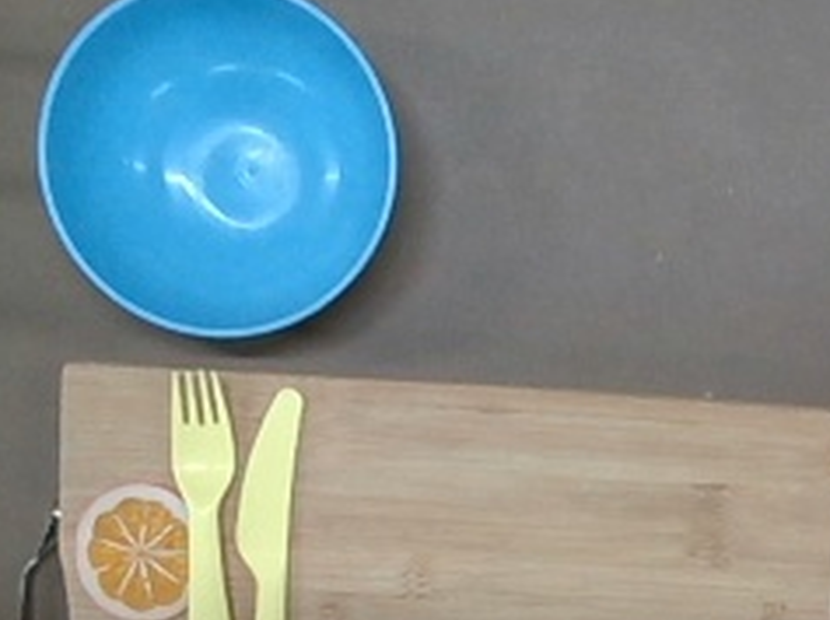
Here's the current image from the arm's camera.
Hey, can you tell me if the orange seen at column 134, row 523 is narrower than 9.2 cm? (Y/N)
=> Y.
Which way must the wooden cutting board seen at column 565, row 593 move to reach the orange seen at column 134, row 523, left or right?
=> left
